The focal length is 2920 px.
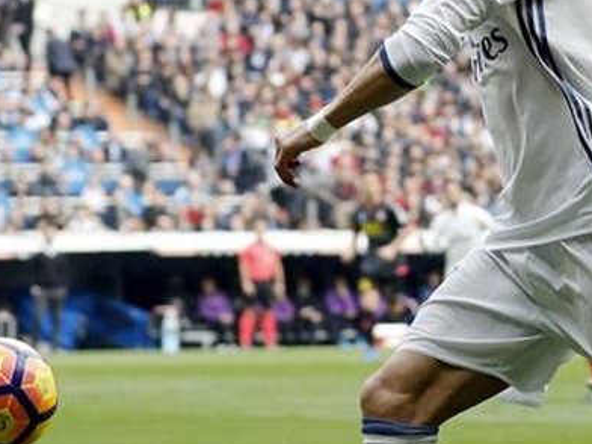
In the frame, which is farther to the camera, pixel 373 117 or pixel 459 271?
pixel 373 117

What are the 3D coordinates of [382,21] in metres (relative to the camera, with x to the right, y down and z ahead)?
(1.50, -3.46, 50.51)

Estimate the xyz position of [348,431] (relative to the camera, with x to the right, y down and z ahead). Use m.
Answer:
(0.37, 1.48, 20.57)

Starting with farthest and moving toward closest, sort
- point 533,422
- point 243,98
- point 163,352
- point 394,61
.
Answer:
1. point 243,98
2. point 163,352
3. point 533,422
4. point 394,61

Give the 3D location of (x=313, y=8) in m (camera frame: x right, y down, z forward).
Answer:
(0.30, -3.68, 50.37)

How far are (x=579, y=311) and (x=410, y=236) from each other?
95.8 feet

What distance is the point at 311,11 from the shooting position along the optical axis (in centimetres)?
5027

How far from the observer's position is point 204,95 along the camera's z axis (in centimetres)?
4701

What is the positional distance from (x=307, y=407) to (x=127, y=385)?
4.65m

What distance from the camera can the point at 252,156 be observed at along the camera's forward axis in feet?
149

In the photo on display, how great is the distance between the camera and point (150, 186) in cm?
4386

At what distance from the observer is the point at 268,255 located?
40184 mm

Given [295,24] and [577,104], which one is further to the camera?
[295,24]

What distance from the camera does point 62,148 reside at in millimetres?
44155

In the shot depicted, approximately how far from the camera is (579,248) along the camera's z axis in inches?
294

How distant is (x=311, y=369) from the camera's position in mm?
32771

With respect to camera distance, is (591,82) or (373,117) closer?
(591,82)

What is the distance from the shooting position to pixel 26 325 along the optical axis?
1621 inches

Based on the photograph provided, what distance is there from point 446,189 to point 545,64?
1506 inches

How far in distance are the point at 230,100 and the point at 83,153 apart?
12.4ft

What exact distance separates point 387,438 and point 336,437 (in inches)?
487

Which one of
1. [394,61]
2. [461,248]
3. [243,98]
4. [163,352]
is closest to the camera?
[394,61]

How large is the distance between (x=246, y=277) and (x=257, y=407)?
16.2 metres
